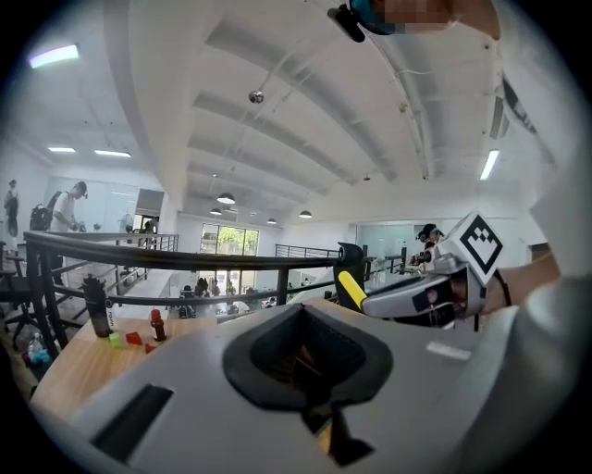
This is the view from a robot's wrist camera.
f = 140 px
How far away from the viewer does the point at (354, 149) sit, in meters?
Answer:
approximately 3.339 m
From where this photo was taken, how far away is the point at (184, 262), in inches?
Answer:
approximately 21.1 in
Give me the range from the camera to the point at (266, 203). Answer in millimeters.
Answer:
approximately 6254 mm
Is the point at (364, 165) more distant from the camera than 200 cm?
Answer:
yep
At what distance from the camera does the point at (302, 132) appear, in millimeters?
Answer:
approximately 3041 mm
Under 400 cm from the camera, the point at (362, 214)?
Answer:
nope
